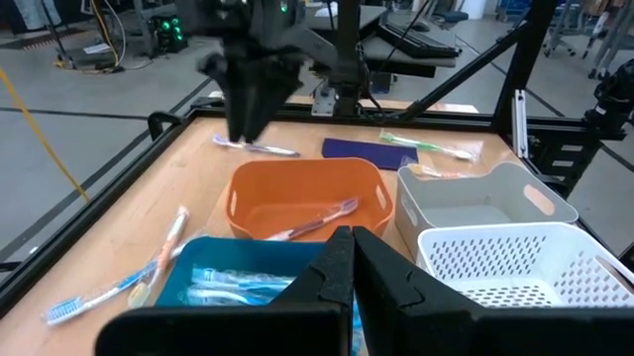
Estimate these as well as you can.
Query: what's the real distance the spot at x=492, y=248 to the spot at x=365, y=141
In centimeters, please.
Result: roughly 38.1cm
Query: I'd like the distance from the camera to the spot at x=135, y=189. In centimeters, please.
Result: roughly 52.8cm
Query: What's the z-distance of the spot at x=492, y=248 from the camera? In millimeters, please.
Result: roughly 366mm
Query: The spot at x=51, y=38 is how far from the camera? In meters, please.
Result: roughly 4.738m
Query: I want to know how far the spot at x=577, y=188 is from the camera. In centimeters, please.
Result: roughly 208.9cm
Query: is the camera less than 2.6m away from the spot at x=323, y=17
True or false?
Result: true
